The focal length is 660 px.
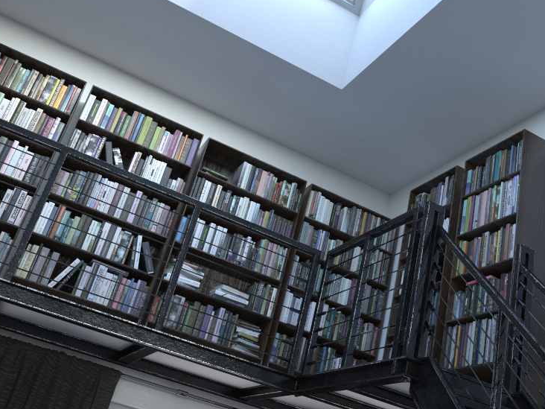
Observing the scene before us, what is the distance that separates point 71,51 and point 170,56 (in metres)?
0.80

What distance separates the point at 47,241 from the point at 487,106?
121 inches

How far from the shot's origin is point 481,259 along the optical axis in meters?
3.89

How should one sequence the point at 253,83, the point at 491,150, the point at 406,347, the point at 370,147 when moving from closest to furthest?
1. the point at 406,347
2. the point at 491,150
3. the point at 253,83
4. the point at 370,147

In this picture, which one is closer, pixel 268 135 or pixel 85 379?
pixel 85 379

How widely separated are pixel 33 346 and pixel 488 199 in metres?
2.99

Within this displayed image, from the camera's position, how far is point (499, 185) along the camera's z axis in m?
4.03

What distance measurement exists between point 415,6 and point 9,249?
292 cm

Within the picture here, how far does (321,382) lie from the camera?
3.71 m

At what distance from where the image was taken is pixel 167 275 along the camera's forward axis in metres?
4.58

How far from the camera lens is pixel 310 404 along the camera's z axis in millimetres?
4652

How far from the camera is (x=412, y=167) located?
5.40 metres

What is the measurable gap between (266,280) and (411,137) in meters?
1.55

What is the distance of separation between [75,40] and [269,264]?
2.20 meters

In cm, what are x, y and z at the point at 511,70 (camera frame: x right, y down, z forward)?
(151, -85, 407)

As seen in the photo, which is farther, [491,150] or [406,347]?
[491,150]

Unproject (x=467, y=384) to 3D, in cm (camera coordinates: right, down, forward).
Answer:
(92, 85, 307)

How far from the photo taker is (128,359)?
14.1 ft

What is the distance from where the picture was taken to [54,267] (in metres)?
4.52

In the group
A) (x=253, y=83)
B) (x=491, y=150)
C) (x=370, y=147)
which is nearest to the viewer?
(x=491, y=150)

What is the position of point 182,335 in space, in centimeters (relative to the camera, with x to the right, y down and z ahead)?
(-61, 89, 453)

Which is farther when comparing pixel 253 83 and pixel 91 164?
pixel 253 83

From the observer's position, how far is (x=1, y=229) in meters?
4.36
